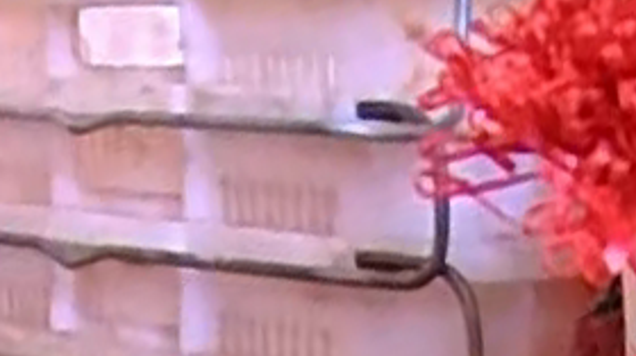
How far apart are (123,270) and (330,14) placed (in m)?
0.212

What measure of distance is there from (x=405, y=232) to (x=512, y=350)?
9.8 cm

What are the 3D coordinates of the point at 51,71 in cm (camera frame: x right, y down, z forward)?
(-16.7, -6.7, 94.3)

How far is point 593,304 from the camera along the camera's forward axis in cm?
90.5

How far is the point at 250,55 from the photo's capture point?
86.8 centimetres

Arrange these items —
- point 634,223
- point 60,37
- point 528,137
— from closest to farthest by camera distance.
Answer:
point 634,223 < point 528,137 < point 60,37

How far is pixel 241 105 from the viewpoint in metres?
0.845

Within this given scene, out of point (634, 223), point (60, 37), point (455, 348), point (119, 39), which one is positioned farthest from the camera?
point (119, 39)

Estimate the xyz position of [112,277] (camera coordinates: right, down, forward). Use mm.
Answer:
(-126, 61, 918)

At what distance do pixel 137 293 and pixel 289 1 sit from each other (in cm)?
21.7

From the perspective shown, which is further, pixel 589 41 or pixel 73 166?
pixel 73 166

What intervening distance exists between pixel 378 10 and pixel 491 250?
0.492 ft

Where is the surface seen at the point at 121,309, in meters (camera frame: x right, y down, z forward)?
(-0.123, 0.082, 0.935)

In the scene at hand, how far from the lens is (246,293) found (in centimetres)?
85.4

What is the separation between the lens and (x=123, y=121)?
90.4 cm

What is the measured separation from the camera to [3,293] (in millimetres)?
1008

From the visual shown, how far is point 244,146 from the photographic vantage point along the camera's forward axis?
86.8cm

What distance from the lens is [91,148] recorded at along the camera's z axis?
3.037 feet

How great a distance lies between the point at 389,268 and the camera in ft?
2.603

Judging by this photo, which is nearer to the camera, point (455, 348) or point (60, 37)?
point (455, 348)

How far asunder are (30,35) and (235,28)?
0.643 ft

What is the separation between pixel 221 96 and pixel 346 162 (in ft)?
0.292

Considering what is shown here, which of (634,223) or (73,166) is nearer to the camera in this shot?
(634,223)
